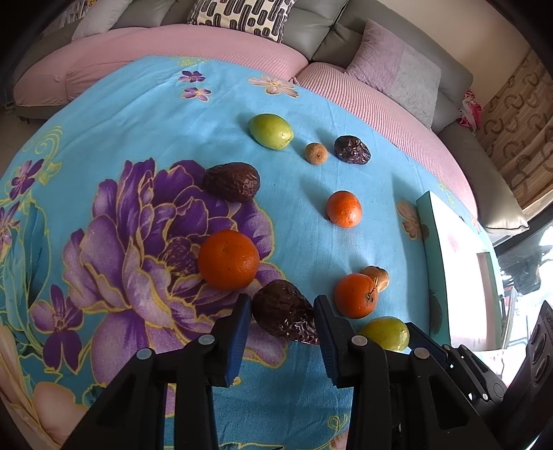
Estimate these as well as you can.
Question: what is distance of pixel (251,199) to the camera
Answer: 6.8in

Question: Which sits closer to the camera, pixel (409,165) or pixel (289,379), in this frame?
Answer: pixel (289,379)

Question: how far away is pixel (182,77) from pixel (251,199)
Answer: 9.7in

Question: What's the length of the vector from pixel (409,165) to pixel (357,105)?
Answer: 7.7in

Question: how far away is pixel (357,105) from the camera in this shot
Answer: 15.6in

